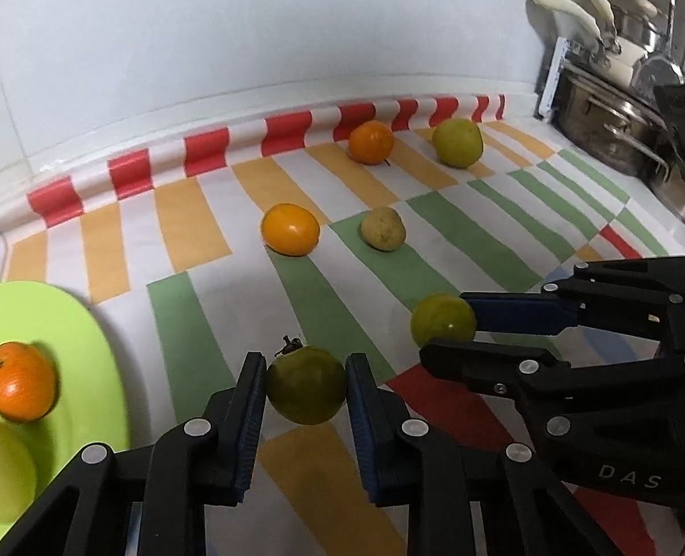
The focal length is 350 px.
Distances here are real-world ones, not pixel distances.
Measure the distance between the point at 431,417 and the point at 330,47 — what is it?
12.30 inches

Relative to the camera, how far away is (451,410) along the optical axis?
6.04 inches

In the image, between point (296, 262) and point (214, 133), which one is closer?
point (296, 262)

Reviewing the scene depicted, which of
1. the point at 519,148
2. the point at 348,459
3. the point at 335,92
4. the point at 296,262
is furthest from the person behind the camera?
the point at 519,148

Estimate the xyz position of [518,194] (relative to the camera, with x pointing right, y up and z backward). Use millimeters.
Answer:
(173, 80, -302)

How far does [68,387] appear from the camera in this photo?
12.3 centimetres

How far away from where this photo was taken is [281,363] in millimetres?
114

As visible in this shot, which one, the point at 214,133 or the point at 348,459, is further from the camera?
the point at 214,133

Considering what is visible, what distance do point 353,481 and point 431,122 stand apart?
385 millimetres

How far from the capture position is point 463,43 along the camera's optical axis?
35.0 cm

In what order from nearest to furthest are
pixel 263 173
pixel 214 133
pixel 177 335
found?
1. pixel 177 335
2. pixel 214 133
3. pixel 263 173

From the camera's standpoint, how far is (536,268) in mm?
231

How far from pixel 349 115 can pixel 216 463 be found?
314 mm

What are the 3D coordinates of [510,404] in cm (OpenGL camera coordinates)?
(8.8, -6.4, -15.6)

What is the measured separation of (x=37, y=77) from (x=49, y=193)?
96 millimetres

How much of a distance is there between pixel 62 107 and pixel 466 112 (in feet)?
1.462

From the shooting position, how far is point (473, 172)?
31.7cm

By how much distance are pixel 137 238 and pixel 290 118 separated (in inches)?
6.47

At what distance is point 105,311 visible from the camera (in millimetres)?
169

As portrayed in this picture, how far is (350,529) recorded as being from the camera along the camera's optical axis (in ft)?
0.369

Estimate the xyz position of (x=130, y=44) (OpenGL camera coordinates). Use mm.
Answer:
(-153, 177, -180)

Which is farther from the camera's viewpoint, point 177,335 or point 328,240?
point 328,240

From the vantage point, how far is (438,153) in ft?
1.023
